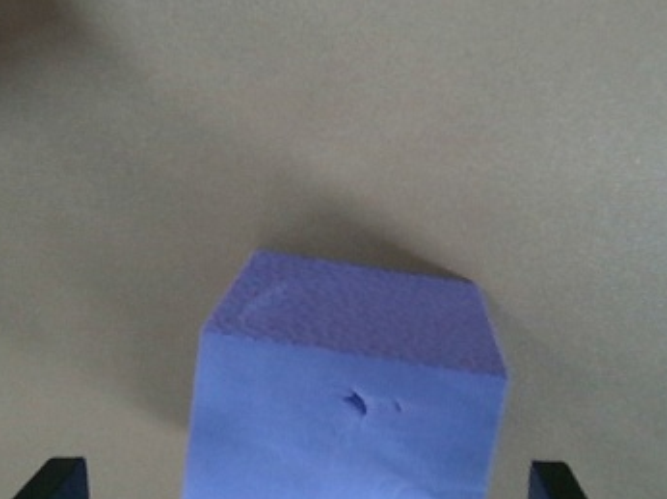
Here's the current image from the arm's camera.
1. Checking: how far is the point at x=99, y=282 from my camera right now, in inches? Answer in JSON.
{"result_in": 8.2}
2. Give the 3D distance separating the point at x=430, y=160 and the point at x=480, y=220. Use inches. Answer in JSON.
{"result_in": 0.8}
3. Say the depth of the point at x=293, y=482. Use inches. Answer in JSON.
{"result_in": 5.8}
